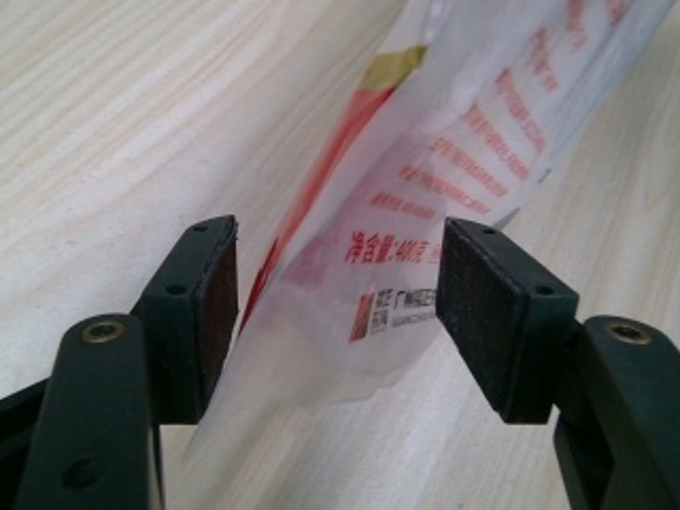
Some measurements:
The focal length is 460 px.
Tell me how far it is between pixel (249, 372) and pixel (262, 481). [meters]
Approximately 0.033 metres.
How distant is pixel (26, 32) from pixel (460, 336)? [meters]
Approximately 0.209 metres.
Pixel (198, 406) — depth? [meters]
Approximately 0.080 metres.
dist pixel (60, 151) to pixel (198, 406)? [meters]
Approximately 0.135 metres.
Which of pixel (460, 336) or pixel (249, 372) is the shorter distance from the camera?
Pixel (460, 336).
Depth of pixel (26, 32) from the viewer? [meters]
Approximately 0.184 metres.
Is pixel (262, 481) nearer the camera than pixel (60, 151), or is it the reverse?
Pixel (262, 481).
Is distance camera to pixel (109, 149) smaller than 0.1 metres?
No.
